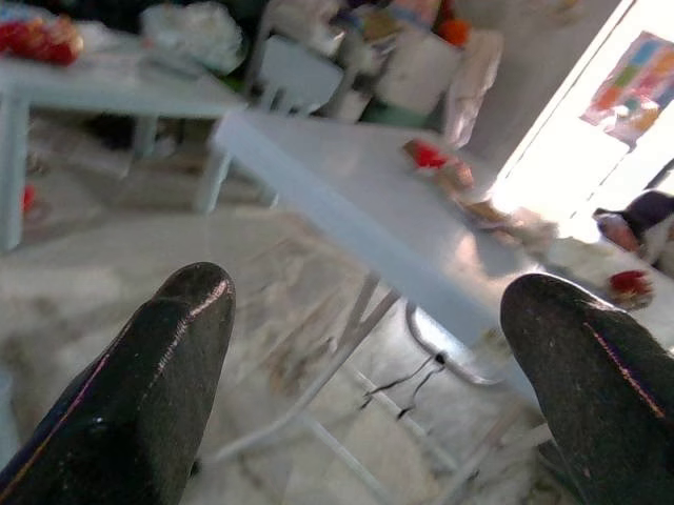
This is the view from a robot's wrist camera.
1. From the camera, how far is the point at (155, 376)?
approx. 6.3 centimeters
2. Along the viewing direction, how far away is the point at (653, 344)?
approx. 6.9 centimeters
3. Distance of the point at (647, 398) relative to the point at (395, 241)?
approx. 35.4 centimeters
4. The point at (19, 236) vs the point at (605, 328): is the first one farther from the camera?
yes
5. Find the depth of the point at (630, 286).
approx. 57.4 centimeters
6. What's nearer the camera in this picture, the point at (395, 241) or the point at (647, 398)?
the point at (647, 398)
